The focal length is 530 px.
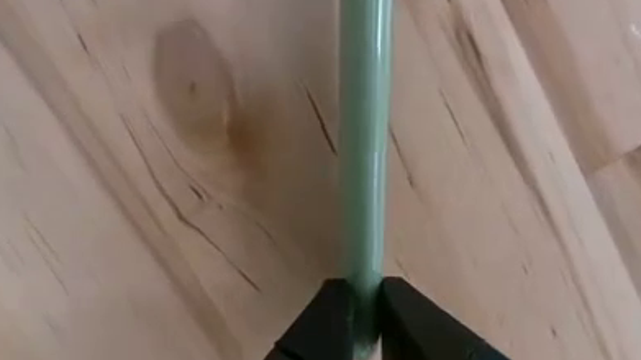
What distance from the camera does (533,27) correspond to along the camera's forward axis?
4.54 inches

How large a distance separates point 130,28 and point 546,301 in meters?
0.112

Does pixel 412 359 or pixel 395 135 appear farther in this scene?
pixel 395 135

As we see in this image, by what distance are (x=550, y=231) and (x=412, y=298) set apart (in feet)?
0.156

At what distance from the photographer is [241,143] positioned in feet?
0.387

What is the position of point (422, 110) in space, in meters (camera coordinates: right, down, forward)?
(0.022, -0.015, 0.117)

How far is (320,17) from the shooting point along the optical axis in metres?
0.114

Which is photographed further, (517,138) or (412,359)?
(517,138)

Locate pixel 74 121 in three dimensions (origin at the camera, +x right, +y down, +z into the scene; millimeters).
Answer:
(-54, -13, 116)

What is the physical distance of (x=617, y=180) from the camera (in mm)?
121

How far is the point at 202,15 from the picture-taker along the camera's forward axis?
11.4 centimetres

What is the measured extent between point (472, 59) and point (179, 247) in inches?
3.04

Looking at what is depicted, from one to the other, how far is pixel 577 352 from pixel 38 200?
0.132m

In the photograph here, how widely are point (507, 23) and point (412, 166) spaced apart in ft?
0.118

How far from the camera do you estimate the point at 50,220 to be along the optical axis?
11.9 cm

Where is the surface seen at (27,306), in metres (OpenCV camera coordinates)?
(-0.069, 0.030, 0.122)

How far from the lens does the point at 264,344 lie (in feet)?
0.409

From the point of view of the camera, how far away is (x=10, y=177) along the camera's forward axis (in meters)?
0.118

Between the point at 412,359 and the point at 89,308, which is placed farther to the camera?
the point at 89,308

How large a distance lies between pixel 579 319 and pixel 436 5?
0.080m

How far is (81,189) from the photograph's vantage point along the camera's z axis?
0.389ft
